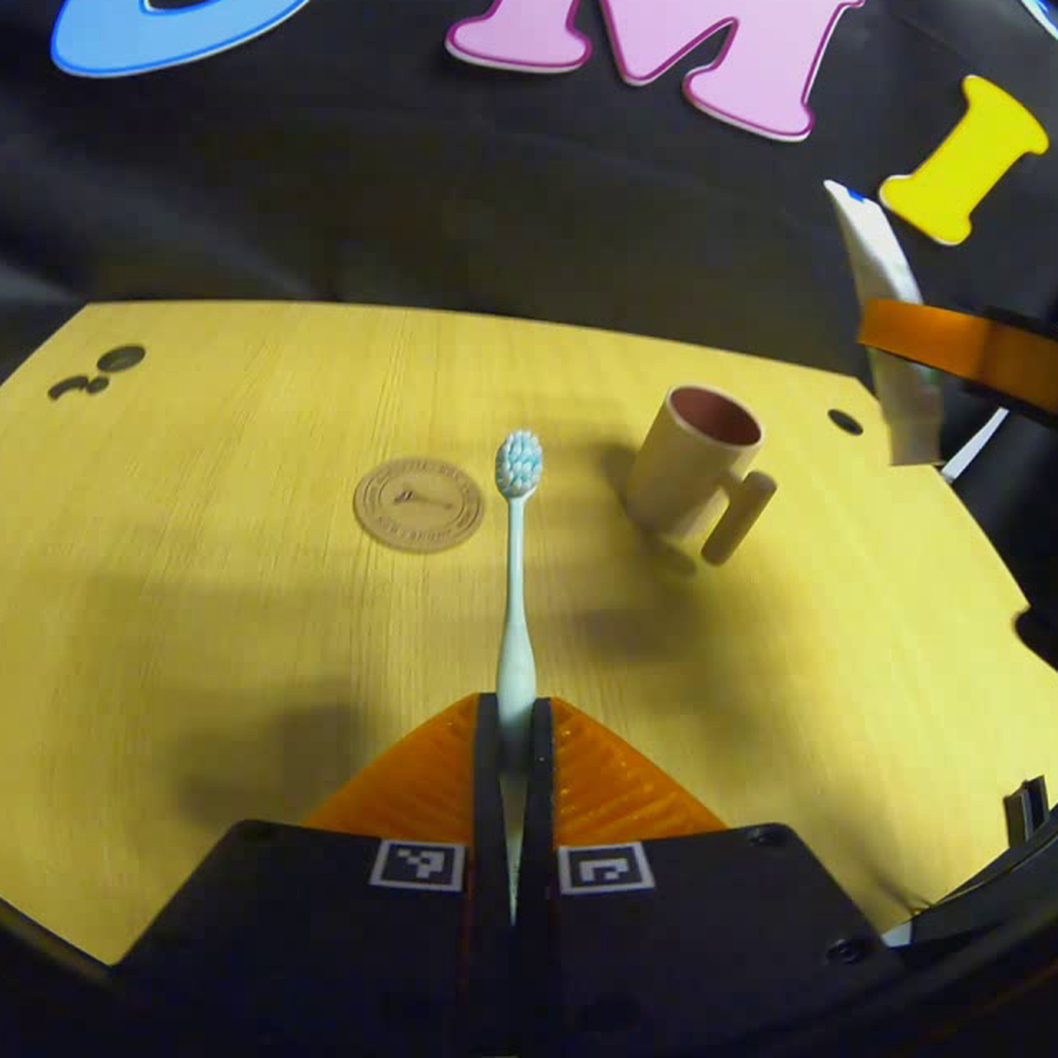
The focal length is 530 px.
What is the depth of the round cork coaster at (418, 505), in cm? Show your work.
Actual size ~ 8.9 cm
Edges: (352, 505), (486, 505)
Size in pixels = 486 - 352 = 134 px
Distance = focal length * actual size / size in pixels = 530 * 8.9 / 134 = 35.2 cm
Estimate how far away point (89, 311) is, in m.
0.448
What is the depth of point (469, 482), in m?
0.370
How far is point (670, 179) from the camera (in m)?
0.421
